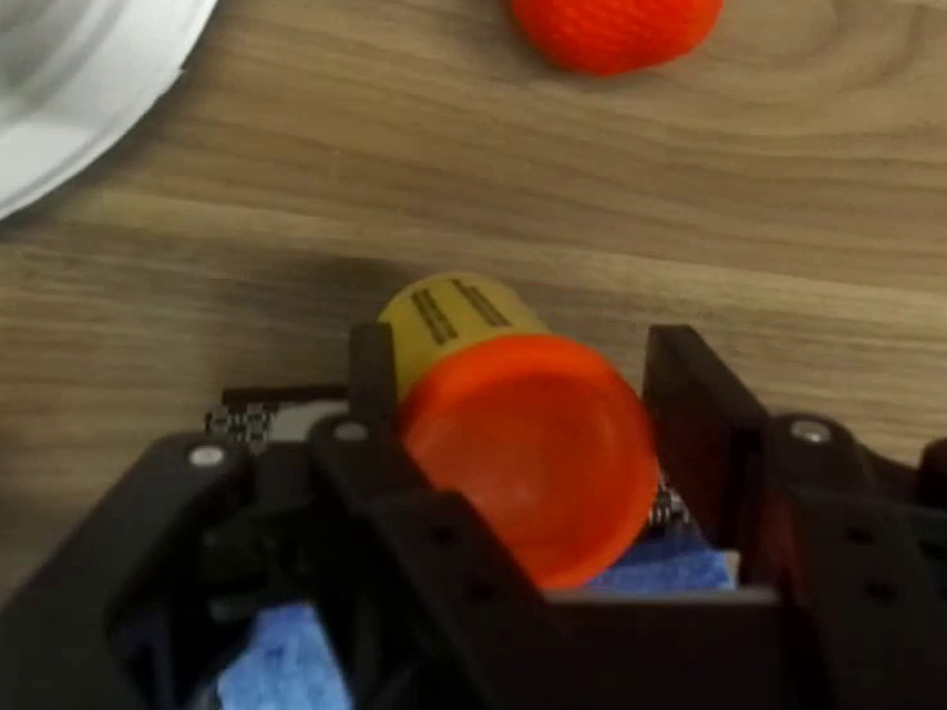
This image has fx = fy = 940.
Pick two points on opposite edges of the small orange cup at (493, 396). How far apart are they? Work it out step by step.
True span ≈ 6.7 cm
Opposite edges: (393, 297), (637, 537)
Span in pixels = sqrt((637 - 393)^2 + (537 - 297)^2) = 342 px
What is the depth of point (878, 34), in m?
0.241
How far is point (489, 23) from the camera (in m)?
0.228
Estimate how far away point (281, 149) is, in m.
0.235
